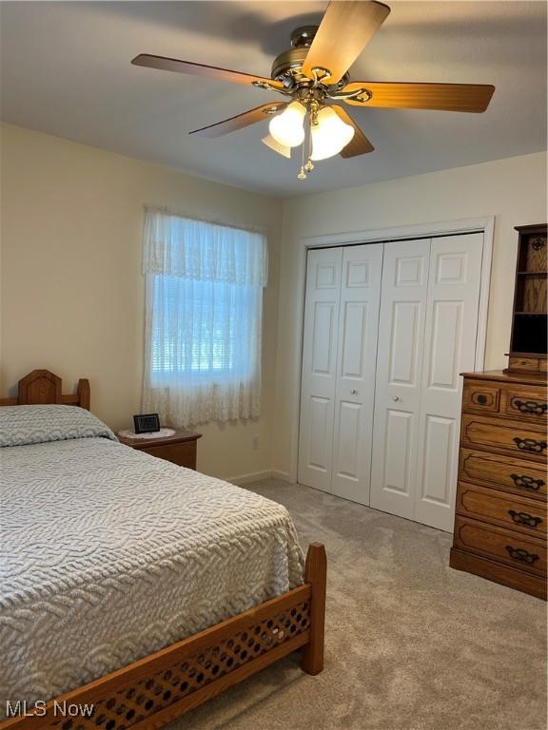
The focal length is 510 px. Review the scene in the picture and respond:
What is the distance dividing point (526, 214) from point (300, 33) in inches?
76.3

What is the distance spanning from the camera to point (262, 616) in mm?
1816

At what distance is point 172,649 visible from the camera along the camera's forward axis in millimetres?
1568

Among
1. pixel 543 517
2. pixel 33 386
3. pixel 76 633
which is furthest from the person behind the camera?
pixel 33 386

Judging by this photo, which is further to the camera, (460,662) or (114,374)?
(114,374)

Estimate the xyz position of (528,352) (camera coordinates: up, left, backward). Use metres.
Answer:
(0.07, -1.46, -2.96)

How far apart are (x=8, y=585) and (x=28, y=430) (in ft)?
4.81

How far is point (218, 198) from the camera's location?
395 centimetres

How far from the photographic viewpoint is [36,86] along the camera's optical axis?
236cm

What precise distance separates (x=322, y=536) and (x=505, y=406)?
140cm

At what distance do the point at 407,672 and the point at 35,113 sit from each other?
10.4 ft

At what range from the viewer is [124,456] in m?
2.48

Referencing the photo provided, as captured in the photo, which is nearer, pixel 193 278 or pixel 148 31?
pixel 148 31

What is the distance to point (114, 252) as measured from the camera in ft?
11.3

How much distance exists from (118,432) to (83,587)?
208 cm

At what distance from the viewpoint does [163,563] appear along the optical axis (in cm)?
159

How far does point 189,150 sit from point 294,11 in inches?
62.2

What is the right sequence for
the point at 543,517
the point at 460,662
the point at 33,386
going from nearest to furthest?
the point at 460,662 < the point at 543,517 < the point at 33,386

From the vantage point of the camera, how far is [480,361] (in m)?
3.27

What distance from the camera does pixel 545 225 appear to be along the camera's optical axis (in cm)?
282

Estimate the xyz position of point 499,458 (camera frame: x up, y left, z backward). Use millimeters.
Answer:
(-498, -1200, -2729)

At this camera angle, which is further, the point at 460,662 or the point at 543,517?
the point at 543,517

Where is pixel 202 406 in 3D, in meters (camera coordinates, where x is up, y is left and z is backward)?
(-0.32, 0.55, -3.94)
